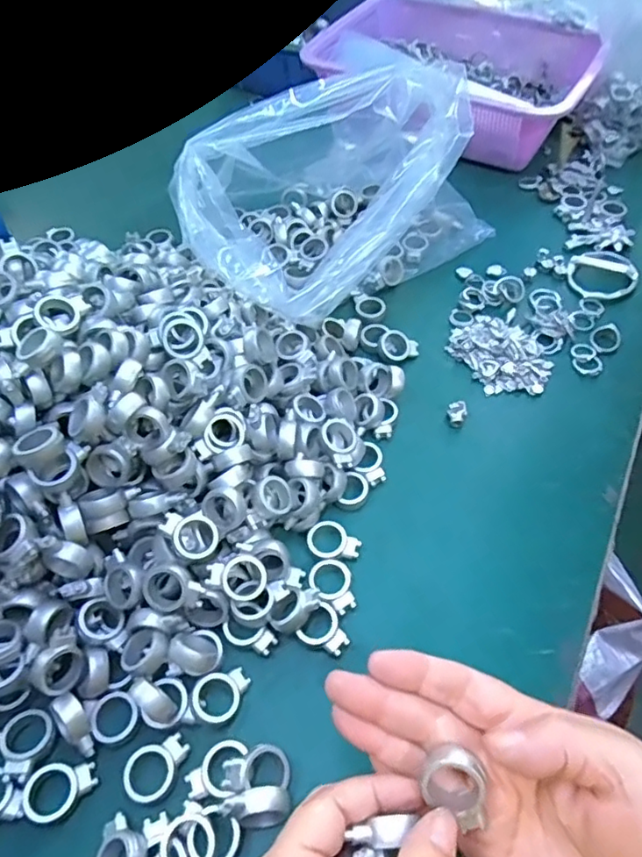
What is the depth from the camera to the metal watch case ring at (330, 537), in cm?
37.0
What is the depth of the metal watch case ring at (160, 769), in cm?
29.8
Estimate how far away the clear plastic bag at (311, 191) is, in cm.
49.2
